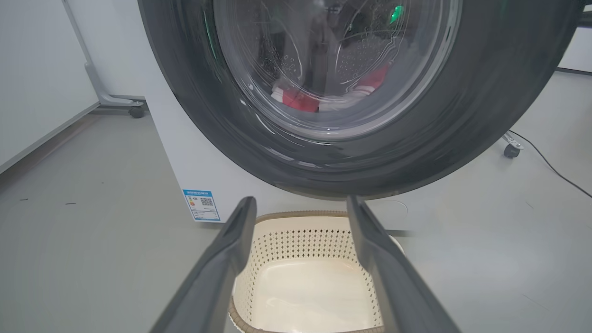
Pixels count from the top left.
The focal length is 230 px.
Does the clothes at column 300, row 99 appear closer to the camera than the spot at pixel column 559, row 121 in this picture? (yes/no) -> yes
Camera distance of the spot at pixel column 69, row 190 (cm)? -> 56.8 centimeters
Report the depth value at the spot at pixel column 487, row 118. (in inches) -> 12.1 inches
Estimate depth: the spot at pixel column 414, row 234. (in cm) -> 53.8 centimeters
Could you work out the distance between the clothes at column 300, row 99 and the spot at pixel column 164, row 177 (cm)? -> 48.0 centimeters
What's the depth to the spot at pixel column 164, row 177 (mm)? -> 654 millimeters
